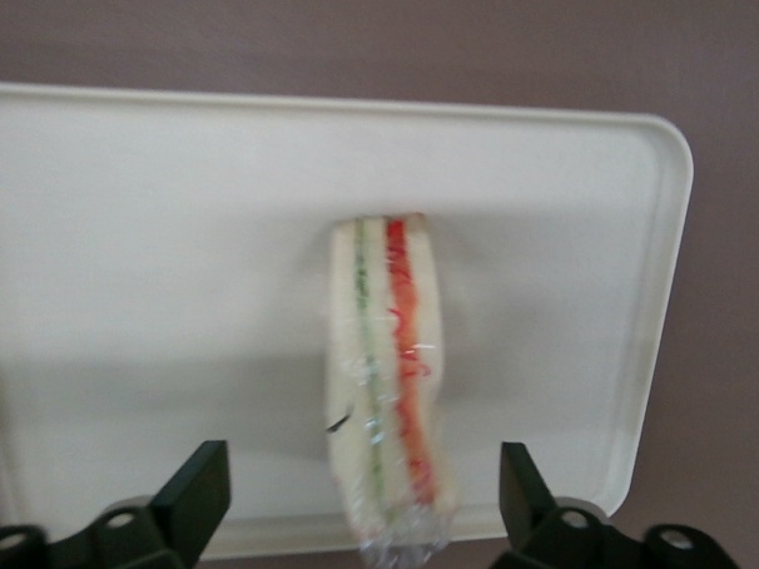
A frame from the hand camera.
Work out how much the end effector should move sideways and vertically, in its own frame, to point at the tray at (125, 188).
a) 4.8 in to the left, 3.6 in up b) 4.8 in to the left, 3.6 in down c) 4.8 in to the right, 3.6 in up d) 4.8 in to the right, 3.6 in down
a) 4.8 in to the left, 3.6 in up
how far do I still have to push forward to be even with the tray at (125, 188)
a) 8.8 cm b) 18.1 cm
a) 8.8 cm
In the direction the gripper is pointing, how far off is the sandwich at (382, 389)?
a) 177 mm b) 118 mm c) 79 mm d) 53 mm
d) 53 mm
